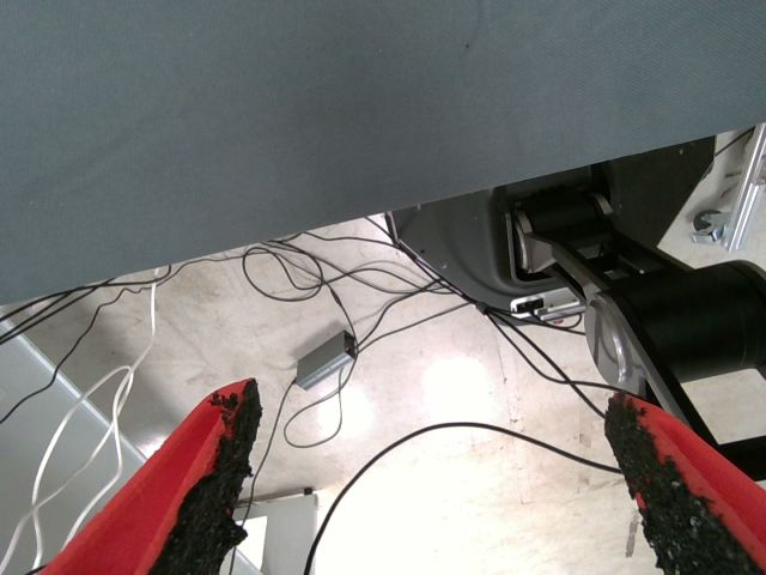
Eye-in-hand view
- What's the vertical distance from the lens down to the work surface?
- 21.1 centimetres
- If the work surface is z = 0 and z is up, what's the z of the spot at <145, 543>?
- 17.9 centimetres
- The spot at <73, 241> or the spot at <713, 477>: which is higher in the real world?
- the spot at <713, 477>
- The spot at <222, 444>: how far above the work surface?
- 16.2 centimetres
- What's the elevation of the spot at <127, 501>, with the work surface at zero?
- 17.4 centimetres
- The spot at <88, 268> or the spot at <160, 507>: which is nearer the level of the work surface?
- the spot at <88, 268>
